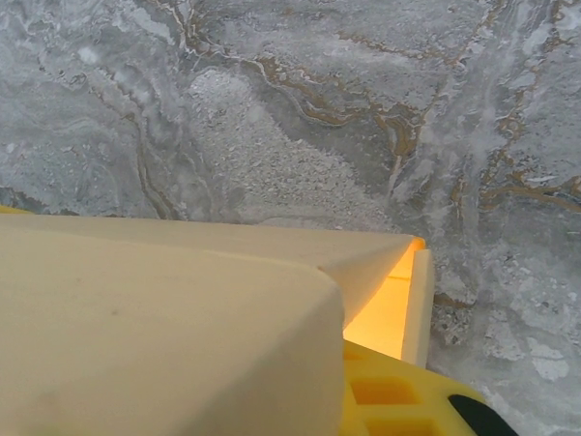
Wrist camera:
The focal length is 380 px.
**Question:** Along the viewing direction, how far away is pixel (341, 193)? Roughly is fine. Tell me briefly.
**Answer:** 20cm or so.

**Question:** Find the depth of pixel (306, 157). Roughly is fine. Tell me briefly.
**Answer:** About 22cm from the camera.

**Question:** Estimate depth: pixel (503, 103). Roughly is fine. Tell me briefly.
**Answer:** I'd say 18cm.

